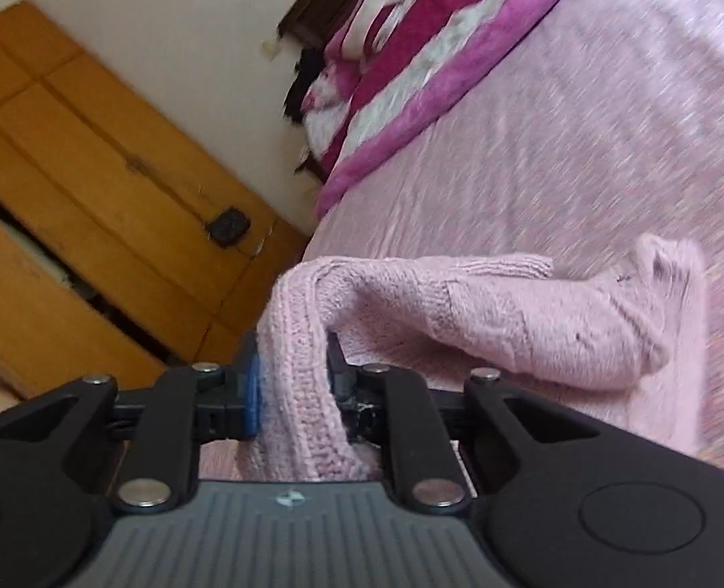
### Could you estimate how far point (681, 12) is from the camera? No need to be exact. Answer in a sentence.
In this image, the depth of point (681, 12) is roughly 0.4m.

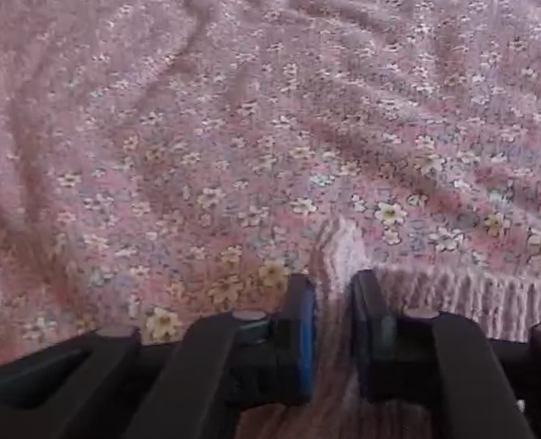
### Could you estimate how far point (466, 243) is from the camera? No need to be exact. Answer in a sentence.
In this image, the depth of point (466, 243) is roughly 0.2m.

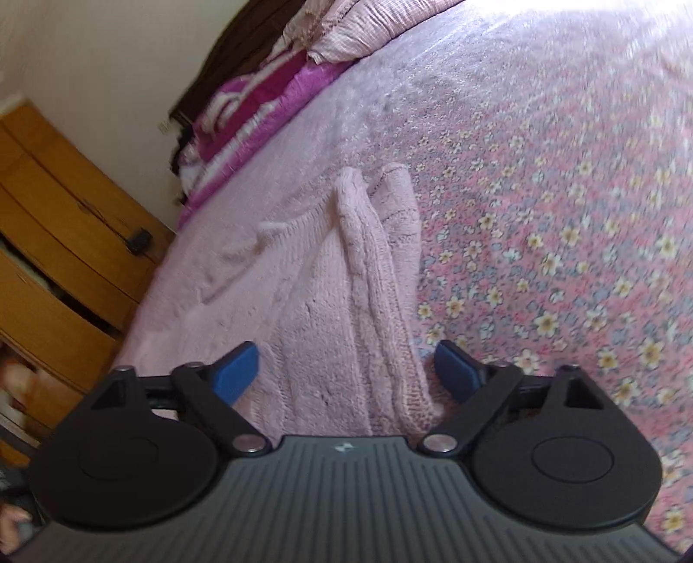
### Could you estimate how far point (544, 310) is from the camera? No need to be exact. Answer in a sentence.
In this image, the depth of point (544, 310) is roughly 0.1m.

